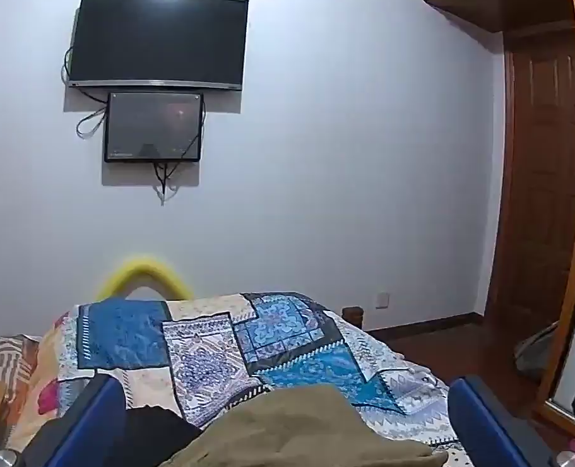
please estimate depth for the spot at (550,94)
Estimated at 1.66m.
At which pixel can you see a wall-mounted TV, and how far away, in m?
(159,41), 1.20m
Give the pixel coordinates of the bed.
(222,341)
